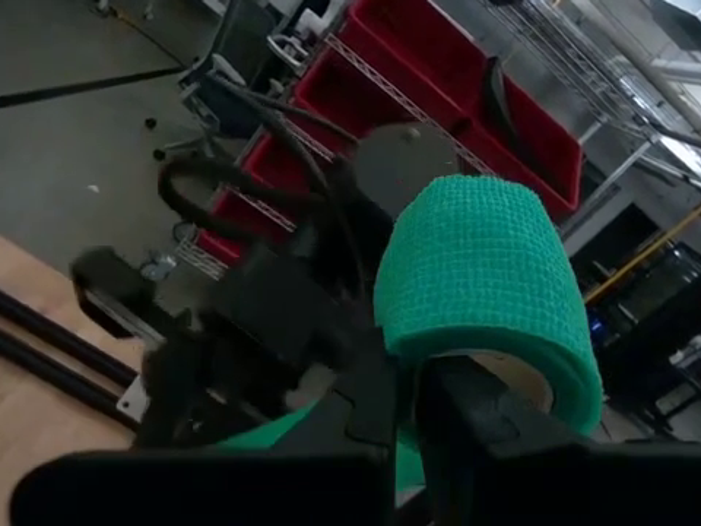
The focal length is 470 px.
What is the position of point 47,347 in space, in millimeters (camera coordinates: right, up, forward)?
(-414, -115, 648)

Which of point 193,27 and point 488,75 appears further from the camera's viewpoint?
point 193,27

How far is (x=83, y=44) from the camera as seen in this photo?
10.769 ft

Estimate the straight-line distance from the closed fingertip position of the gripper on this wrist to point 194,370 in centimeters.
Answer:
14.2

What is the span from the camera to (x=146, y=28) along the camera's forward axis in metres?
4.07

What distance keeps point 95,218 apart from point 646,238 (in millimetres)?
4700

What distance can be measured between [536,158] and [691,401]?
3.74m

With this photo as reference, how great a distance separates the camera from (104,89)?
3.00 meters

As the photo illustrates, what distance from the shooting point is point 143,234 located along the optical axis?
7.241 feet

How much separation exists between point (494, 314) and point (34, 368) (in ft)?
2.29

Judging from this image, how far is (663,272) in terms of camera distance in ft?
16.44

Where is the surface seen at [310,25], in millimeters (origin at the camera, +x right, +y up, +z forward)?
(-184, 1097, 2187)

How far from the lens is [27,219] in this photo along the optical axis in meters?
1.83

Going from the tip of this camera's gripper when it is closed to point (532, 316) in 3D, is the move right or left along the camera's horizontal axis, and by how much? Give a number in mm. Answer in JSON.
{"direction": "right", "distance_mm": 21}

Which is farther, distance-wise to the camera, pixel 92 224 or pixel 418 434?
pixel 92 224

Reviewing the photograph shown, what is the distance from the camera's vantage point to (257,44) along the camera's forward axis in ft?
9.97

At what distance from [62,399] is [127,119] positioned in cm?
270.7

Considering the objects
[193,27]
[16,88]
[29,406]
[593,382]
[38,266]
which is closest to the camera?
[593,382]

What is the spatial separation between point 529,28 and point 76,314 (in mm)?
3660

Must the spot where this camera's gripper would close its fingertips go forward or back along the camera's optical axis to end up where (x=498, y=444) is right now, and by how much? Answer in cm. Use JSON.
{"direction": "back", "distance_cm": 5.2}

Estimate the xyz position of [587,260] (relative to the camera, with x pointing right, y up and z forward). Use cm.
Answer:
(242.4, 2.2, 475.3)

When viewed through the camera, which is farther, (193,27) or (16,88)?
(193,27)

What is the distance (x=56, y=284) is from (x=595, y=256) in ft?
16.26

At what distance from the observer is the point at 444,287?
0.09 meters

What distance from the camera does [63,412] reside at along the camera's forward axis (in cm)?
60.5

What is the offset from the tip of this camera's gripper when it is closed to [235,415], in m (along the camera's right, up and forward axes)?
(-0.065, -0.051, 0.110)

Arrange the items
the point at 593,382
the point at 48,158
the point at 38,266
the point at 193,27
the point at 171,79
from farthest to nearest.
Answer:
the point at 193,27 → the point at 171,79 → the point at 48,158 → the point at 38,266 → the point at 593,382
